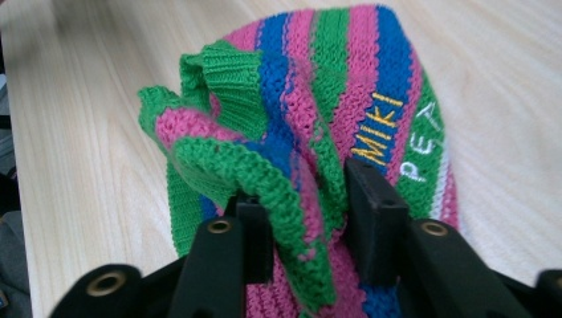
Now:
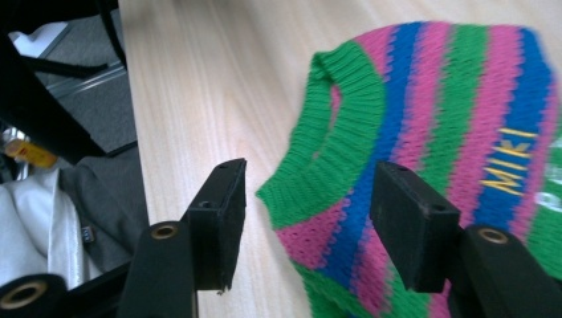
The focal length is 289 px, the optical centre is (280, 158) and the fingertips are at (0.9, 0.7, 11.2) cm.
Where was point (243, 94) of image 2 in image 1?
[127, 117]
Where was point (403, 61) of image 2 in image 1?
[272, 55]
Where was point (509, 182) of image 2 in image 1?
[377, 151]
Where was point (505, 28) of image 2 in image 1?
[363, 8]
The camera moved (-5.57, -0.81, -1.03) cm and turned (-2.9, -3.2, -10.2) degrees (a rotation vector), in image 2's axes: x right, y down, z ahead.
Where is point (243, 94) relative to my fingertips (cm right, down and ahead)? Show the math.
In image 1: (127, 117)
Lens distortion: small
Without the rotation = (127, 117) rotated by (2.9, 3.2, 10.2) degrees = (156, 79)
Disparity in x = 156 − 243 = -87 px
Pixels from centre = 156 − 280 = -124 px
Depth = (focal length × move right − pixels from centre × move ahead) ÷ disparity = (289 × (-5.57) − (-124) × (-1.03)) ÷ (-87) = (-1609.73 − 127.72) ÷ (-87) = -1737.45 ÷ (-87) = 20.0 cm
Right of the camera = (x − centre x) × depth ÷ focal length = (243 − 280) × 20.0 ÷ 289 = -2.6 cm
Down from the camera = (y − centre y) × depth ÷ focal length = (94 − 158) × 20.0 ÷ 289 = -4.4 cm
Offset = (right, down, depth) − fingertips = (-2.6, -4.4, 20.0) − (0.9, 0.7, 11.2) = (-3.5, -5.1, 8.8) cm
If I closed now, would that point be between the fingertips? no
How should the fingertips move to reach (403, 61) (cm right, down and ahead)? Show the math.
In image 1: (272, 55)
Lens distortion: small
Without the rotation = (272, 55) rotated by (2.9, 3.2, 10.2) degrees = (308, 40)
Disparity in x = 308 − 403 = -95 px
Pixels from centre = 308 − 280 = 28 px
Depth = (focal length × move right − pixels from centre × move ahead) ÷ disparity = (289 × (-5.57) − 28 × (-1.03)) ÷ (-95) = (-1609.73 − (-28.84)) ÷ (-95) = -1580.89 ÷ (-95) = 16.6 cm
Right of the camera = (x − centre x) × depth ÷ focal length = (403 − 280) × 16.6 ÷ 289 = 7.1 cm
Down from the camera = (y − centre y) × depth ÷ focal length = (61 − 158) × 16.6 ÷ 289 = -5.6 cm
Offset = (right, down, depth) − fingertips = (7.1, -5.6, 16.6) − (0.9, 0.7, 11.2) = (6.2, -6.3, 5.4) cm
If I closed now, would that point be between the fingertips? no
